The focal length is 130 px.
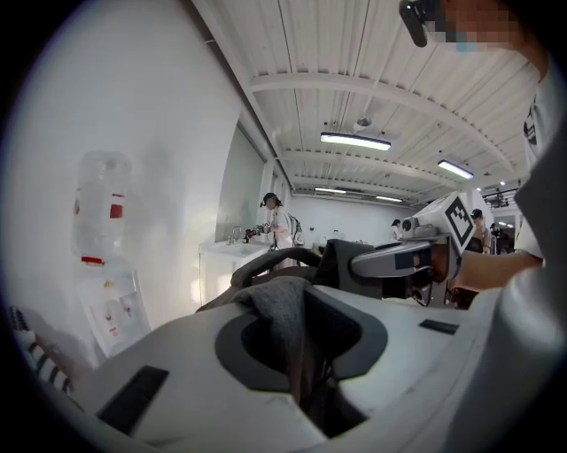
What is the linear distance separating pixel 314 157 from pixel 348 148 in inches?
32.17

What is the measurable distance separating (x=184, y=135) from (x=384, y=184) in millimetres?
5130

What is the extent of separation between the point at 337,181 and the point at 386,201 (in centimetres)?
225.6

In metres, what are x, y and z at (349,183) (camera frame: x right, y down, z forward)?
(1.940, -1.319, 4.212)

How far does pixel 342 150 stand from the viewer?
272.1 cm

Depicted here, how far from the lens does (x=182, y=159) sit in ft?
2.760

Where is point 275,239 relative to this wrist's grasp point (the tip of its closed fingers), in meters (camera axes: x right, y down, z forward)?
(-0.228, 0.179, 1.707)

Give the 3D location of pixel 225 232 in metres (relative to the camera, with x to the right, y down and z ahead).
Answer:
(-0.942, 0.138, 1.769)

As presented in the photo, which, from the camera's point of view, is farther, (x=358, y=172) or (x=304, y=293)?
(x=358, y=172)

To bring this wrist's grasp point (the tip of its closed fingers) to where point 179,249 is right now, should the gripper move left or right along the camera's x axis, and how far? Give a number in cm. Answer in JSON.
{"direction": "left", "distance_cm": 94.3}

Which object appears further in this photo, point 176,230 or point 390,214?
point 390,214

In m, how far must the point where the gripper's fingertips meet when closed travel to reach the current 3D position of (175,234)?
1.205

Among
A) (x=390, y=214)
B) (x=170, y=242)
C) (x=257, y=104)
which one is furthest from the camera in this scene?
(x=390, y=214)

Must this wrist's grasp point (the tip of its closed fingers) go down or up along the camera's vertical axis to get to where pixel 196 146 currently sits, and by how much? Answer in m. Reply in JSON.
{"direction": "up", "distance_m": 0.733}

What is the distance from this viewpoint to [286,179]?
444.3 centimetres

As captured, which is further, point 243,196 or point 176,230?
point 243,196

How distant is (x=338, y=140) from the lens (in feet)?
6.086

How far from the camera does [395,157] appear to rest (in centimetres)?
242.8

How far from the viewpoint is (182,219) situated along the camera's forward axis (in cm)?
92.4

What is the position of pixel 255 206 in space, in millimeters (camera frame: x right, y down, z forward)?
(-790, -348, 2826)

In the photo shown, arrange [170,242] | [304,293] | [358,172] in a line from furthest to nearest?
[358,172] > [170,242] > [304,293]

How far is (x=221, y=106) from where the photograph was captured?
1.087 metres

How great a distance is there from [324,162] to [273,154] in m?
1.303

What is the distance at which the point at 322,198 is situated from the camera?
16.281 ft

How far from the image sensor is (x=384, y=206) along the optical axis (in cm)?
462.8

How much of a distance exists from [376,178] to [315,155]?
2.150 metres

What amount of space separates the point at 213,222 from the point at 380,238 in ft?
17.867
